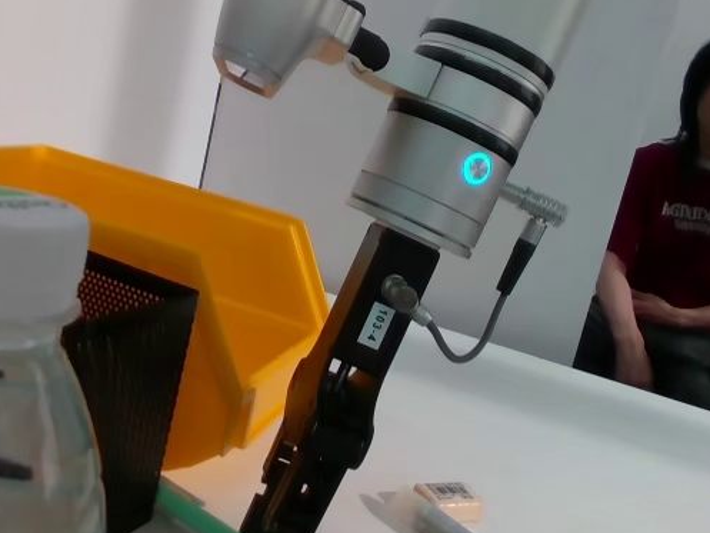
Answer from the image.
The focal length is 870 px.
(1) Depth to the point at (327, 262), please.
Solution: 0.877 m.
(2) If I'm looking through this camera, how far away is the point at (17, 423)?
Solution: 0.165 m.
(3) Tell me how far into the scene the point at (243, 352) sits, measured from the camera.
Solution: 0.508 m.
